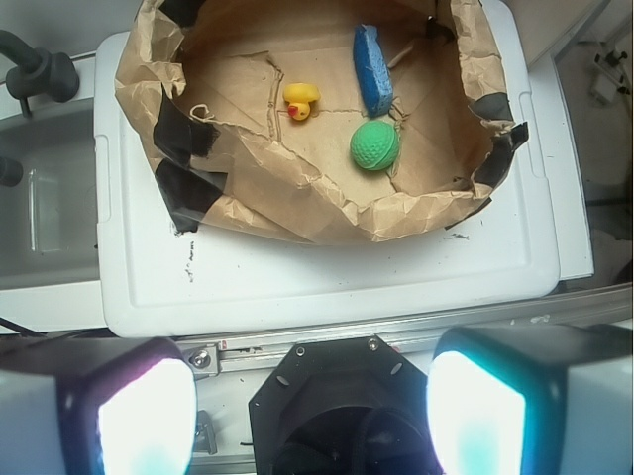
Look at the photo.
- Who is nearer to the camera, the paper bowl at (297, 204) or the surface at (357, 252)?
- The paper bowl at (297, 204)
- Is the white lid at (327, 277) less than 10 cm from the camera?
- Nope
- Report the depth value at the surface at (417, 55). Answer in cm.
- Approximately 29.0 cm
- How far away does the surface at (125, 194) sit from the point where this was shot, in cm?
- Approximately 29.8 cm
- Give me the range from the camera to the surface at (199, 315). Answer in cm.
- Approximately 28.6 cm
